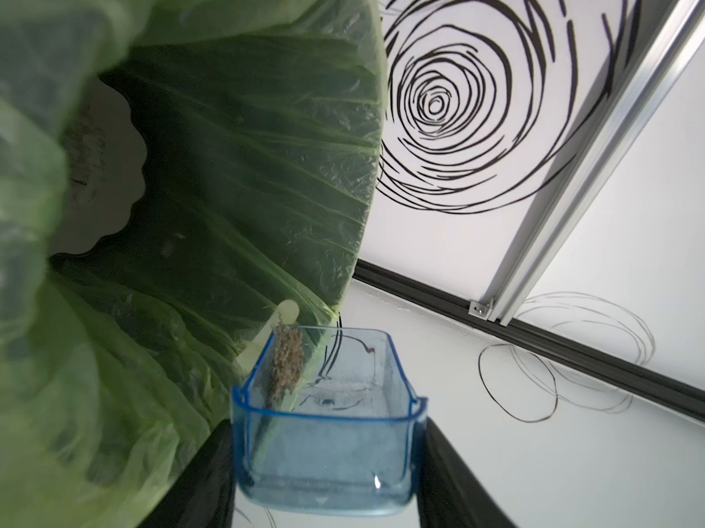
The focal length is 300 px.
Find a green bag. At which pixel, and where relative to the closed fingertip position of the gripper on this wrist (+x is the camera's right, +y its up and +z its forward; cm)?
(185, 192), offset (-13.7, 10.9, 14.9)

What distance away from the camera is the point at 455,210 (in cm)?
46.4

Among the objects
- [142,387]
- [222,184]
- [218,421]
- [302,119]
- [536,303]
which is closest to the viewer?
[142,387]

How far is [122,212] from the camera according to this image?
24.0 centimetres

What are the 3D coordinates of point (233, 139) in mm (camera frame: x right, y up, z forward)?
(-90, 87, 213)

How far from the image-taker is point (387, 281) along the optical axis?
0.596m

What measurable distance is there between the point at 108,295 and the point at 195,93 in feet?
0.464

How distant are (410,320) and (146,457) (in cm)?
51.4

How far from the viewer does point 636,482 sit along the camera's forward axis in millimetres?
424

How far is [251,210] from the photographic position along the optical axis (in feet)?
0.754

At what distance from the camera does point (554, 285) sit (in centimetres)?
47.3

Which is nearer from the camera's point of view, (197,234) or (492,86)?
(197,234)

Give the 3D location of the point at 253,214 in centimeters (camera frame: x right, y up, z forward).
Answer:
(-8.0, 3.7, 23.0)

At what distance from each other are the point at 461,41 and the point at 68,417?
1.373 ft

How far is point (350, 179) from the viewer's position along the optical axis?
0.674 feet

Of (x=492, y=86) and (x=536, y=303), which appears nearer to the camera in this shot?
(x=492, y=86)

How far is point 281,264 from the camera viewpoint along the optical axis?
22.4 cm

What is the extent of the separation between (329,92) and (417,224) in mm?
367
